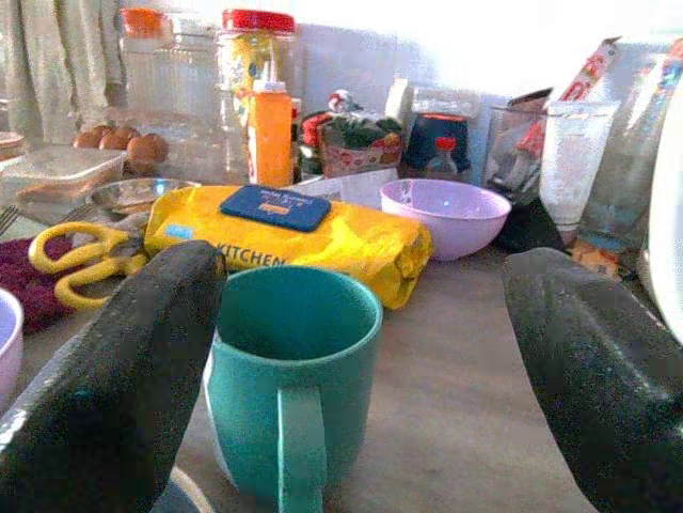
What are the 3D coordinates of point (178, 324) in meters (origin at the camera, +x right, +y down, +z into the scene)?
(-0.026, 0.012, 0.071)

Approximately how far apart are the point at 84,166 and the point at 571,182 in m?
0.563

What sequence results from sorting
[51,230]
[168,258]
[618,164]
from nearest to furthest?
[168,258] → [51,230] → [618,164]

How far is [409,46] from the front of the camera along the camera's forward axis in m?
0.586

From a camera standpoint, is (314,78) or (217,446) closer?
(217,446)

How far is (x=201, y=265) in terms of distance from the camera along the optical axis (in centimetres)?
8.2

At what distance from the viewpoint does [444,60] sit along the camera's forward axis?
56.9cm

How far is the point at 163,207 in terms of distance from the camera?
379mm

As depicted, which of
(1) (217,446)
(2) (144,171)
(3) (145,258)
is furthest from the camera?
(2) (144,171)

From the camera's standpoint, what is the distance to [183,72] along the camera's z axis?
2.187 ft

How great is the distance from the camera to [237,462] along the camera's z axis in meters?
0.175

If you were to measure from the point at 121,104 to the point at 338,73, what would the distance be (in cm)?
40.2

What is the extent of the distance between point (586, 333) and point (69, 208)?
52.3 centimetres

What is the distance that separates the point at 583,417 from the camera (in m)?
0.068

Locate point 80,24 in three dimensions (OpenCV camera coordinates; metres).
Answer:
(-0.454, -0.398, 0.756)

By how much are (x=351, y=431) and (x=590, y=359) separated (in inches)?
5.17

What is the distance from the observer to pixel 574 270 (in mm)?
75

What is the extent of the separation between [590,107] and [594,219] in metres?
0.126

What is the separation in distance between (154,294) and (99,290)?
302mm

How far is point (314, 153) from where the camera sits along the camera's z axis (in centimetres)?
52.9

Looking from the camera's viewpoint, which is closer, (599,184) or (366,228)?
(366,228)

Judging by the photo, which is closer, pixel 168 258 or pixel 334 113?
pixel 168 258

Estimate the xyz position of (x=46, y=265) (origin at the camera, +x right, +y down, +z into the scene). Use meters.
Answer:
(-0.202, 0.011, 0.297)
